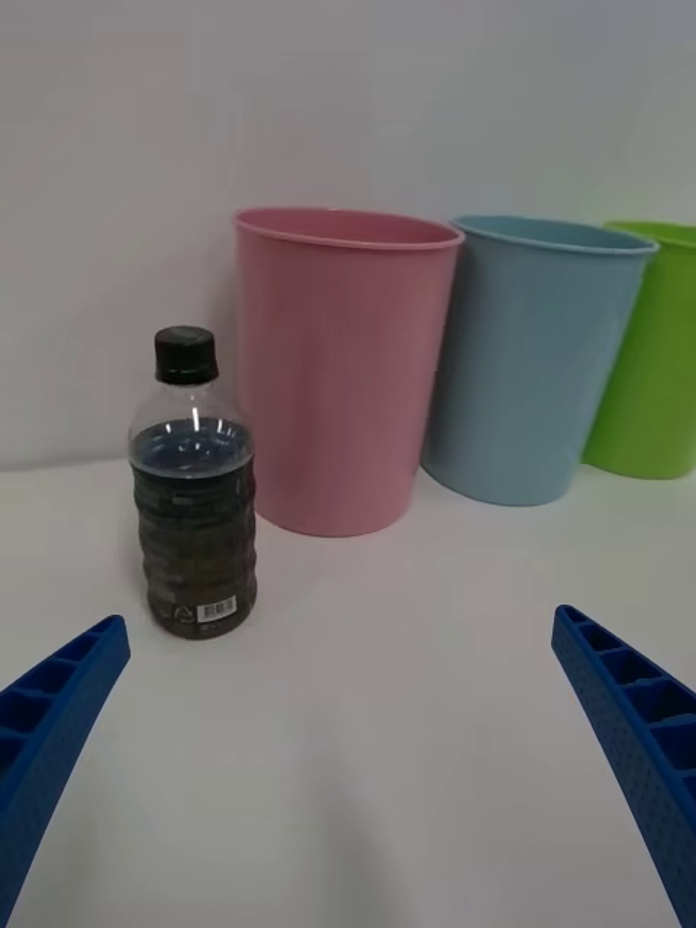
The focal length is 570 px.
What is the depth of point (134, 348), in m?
0.478
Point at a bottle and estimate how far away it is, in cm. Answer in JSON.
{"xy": [192, 469], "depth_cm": 29.0}
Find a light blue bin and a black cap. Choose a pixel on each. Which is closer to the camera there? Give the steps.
Light blue bin: at (529, 342), depth: about 41.9 cm
Black cap: at (181, 355), depth: about 27.8 cm
Comparison: 27.8 < 41.9
Closer: black cap
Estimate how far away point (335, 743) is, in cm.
28.6
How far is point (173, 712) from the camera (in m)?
0.298
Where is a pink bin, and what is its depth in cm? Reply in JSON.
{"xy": [340, 342], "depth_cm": 36.0}
